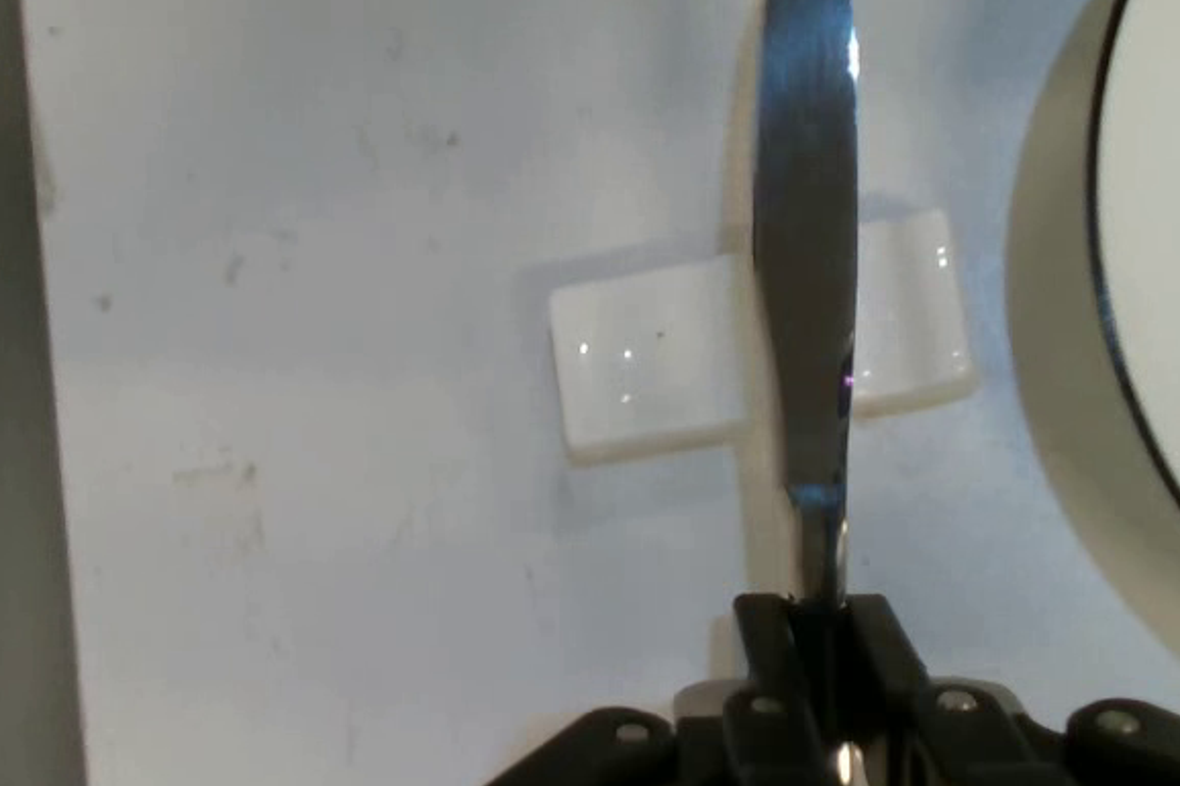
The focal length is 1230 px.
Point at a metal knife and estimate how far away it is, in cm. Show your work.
Pixel: (803, 270)
Edges: (756, 281), (856, 281)
Apparent size = 856 − 756 = 100 px
Real size ≈ 1.3 cm
Distance = focal length × real size ÷ apparent size = 1230 × 1.3 ÷ 100 = 16.0 cm
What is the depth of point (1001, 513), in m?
0.22
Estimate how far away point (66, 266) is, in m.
0.27
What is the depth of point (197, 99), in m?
0.27
